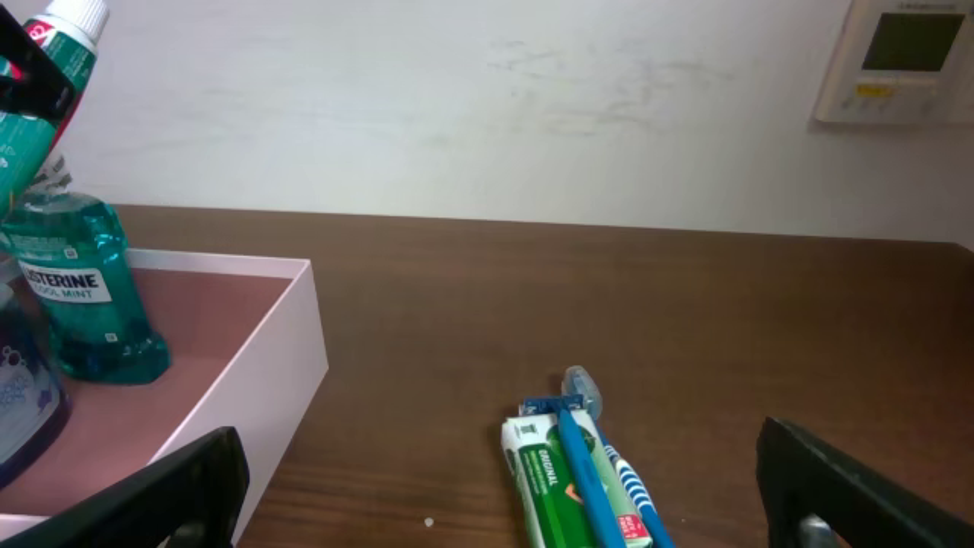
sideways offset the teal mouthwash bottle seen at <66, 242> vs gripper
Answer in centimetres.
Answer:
left by 24.6 centimetres
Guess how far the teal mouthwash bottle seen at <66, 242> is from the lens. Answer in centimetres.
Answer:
around 28.7 centimetres
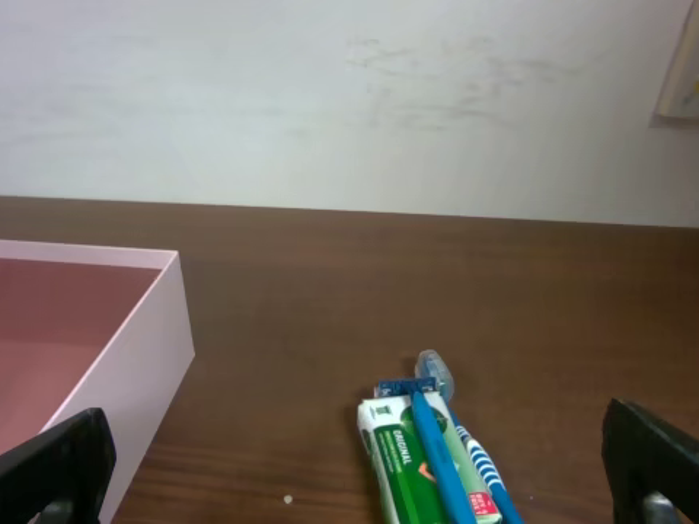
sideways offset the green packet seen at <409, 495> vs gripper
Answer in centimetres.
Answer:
right by 3.5 centimetres
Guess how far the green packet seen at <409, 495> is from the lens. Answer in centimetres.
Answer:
around 23.9 centimetres
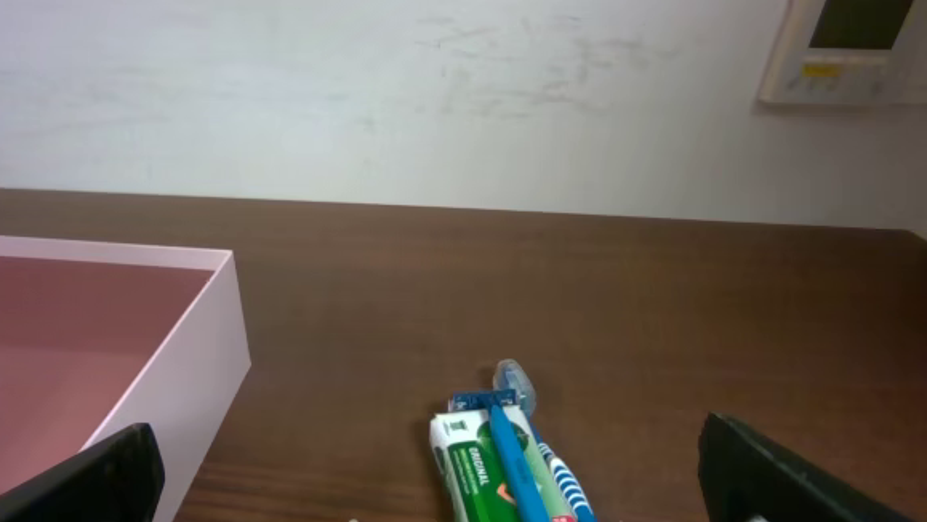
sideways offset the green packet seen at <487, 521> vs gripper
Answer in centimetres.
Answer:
right by 3.5 centimetres
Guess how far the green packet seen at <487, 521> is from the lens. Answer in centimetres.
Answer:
around 23.9 centimetres
